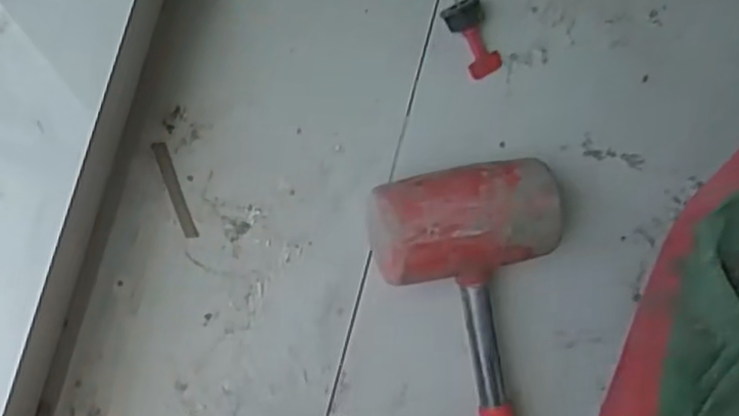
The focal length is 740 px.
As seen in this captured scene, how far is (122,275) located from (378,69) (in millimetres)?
236

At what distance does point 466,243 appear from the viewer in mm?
479

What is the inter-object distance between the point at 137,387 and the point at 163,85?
0.212 m

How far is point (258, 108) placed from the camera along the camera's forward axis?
52.9 centimetres

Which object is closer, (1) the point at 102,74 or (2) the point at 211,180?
(1) the point at 102,74

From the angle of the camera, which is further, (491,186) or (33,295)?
(491,186)

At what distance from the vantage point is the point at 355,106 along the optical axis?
0.544 metres

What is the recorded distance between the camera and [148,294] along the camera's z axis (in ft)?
1.650

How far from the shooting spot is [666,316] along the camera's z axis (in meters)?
0.579

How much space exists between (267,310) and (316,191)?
0.092m

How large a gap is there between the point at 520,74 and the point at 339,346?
24.6cm

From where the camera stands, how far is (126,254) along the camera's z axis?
19.74 inches

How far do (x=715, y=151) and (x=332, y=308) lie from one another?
0.329 meters

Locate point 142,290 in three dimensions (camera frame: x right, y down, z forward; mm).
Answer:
(-157, 57, 502)

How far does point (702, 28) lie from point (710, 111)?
0.221 ft

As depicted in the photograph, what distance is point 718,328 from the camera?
566 millimetres

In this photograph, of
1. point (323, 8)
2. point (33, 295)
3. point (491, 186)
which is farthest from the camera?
point (323, 8)

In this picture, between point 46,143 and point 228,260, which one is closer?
point 46,143

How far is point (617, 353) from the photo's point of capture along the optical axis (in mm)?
569

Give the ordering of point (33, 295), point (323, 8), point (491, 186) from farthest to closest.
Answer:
1. point (323, 8)
2. point (491, 186)
3. point (33, 295)

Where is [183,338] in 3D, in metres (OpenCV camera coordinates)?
(-0.129, 0.090, 0.505)

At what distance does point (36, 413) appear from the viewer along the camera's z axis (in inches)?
19.10

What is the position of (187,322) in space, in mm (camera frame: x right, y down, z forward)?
(-127, 80, 506)
